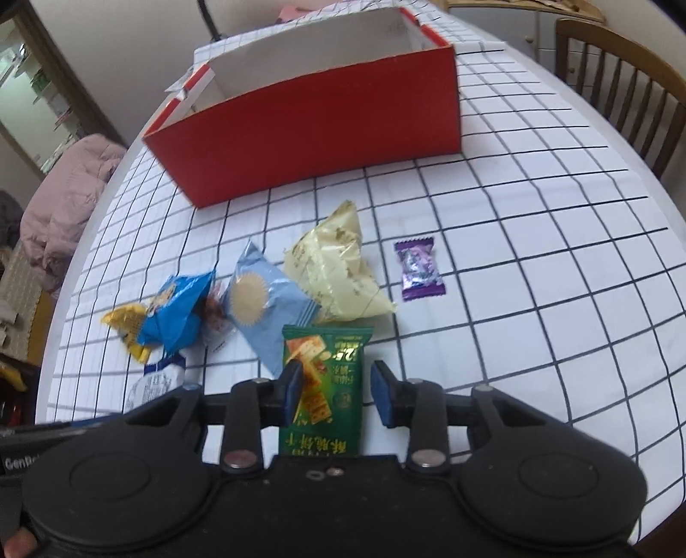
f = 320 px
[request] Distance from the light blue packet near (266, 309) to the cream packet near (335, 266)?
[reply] approx. 52 mm
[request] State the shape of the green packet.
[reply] Flat and rectangular.
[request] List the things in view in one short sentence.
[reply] In view are a red box, assorted snack packets, a checked tablecloth, a wooden chair, a pink quilted item and a black gripper.
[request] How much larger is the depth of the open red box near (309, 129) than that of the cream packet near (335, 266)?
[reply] approx. 51 mm
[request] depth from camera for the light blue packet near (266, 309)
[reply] approx. 200 mm
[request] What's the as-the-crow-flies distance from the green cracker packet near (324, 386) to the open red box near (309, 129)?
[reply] approx. 203 mm
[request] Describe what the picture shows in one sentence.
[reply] A black gripper is held over a table with a white and black checked cloth, where several wrapped snacks lie in front of an open red box.
